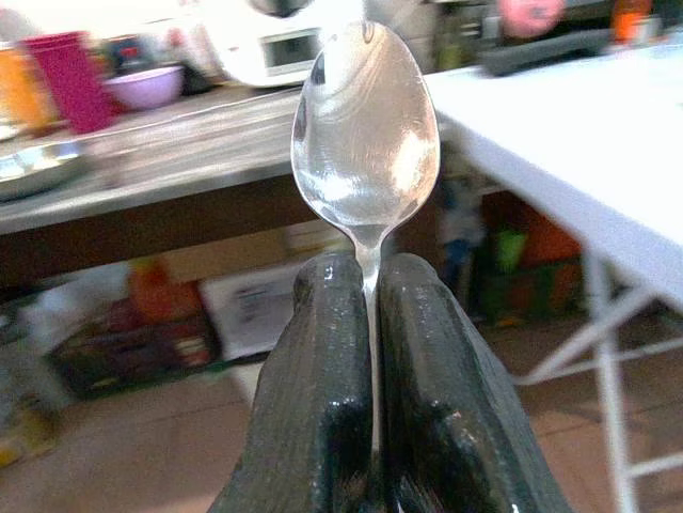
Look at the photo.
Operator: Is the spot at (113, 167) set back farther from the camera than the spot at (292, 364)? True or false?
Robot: true
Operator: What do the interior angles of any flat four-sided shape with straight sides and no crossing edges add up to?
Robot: 360 degrees
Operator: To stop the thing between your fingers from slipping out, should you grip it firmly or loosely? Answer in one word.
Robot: Firmly
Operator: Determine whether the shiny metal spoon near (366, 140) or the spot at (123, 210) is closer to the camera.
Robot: Of the shiny metal spoon near (366, 140) and the spot at (123, 210), nearest the camera position is the shiny metal spoon near (366, 140).
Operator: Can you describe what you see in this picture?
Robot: My black gripper fingers are holding a shiny metal spoon upright, with a cluttered wooden counter, boxes stored underneath and a white table blurred in the background.
